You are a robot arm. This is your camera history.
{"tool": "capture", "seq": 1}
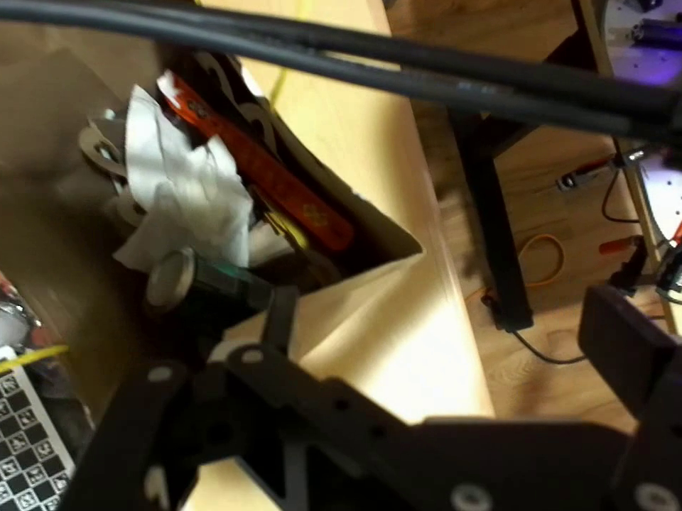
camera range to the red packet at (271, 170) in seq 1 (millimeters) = 455
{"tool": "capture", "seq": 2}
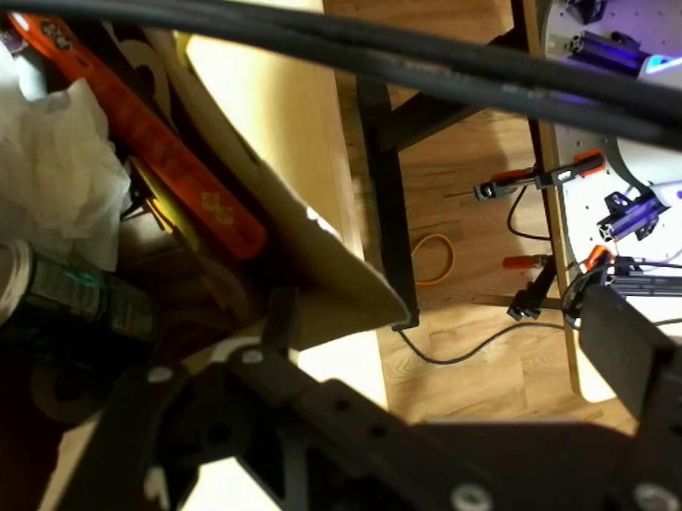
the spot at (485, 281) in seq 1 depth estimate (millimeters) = 1463
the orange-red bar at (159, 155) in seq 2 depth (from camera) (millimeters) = 333
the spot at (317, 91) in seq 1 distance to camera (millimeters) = 661
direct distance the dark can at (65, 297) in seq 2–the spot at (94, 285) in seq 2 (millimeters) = 22
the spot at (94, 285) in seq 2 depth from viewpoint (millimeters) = 297
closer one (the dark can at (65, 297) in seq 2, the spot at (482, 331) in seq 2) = dark can at (65, 297) in seq 2
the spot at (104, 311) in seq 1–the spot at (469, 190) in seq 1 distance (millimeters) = 1242
